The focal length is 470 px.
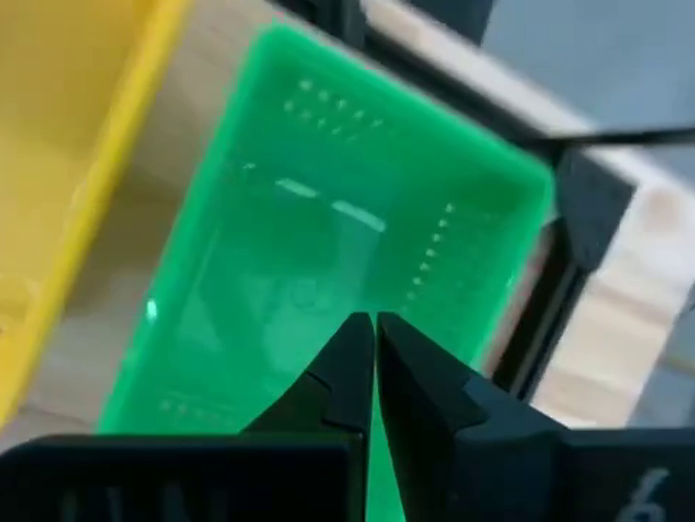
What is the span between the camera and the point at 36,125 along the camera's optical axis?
0.18 m

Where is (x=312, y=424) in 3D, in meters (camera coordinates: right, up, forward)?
(-0.005, -0.021, 0.061)

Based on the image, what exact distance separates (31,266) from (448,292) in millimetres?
175

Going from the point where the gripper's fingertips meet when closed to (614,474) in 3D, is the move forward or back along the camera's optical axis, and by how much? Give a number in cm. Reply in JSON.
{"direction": "back", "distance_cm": 7.2}

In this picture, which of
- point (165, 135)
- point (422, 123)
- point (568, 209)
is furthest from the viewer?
point (568, 209)

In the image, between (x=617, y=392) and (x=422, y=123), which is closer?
(x=422, y=123)

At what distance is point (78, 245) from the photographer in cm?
13.9

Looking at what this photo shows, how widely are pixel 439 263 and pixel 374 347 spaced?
0.425 ft

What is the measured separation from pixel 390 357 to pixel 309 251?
133 mm

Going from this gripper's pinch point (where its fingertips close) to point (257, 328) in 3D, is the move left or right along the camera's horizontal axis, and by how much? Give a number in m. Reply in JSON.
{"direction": "left", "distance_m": 0.052}

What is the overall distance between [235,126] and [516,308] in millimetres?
224

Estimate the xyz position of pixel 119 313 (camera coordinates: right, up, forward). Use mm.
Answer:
(-102, -24, 210)

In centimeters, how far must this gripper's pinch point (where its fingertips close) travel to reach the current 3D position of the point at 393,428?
2.2

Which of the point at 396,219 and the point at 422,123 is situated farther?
the point at 396,219

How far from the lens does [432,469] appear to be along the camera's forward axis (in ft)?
0.23

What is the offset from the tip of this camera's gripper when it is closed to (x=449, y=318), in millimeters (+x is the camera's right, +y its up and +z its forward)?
(34, -6, 94)

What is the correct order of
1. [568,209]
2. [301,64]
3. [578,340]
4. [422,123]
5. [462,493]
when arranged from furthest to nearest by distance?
[578,340], [568,209], [422,123], [301,64], [462,493]

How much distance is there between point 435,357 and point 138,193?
168 mm

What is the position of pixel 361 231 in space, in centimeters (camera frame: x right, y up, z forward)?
(0.6, 1.4, 22.5)

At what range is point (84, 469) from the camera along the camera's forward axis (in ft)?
0.11

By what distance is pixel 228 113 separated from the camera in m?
0.14

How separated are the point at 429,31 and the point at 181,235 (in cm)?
17.8

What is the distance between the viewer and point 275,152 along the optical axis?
0.20 meters

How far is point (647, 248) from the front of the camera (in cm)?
34.0

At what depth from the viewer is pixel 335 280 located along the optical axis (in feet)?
0.74

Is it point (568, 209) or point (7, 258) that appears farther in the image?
point (568, 209)

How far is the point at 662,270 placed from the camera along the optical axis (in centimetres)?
34.8
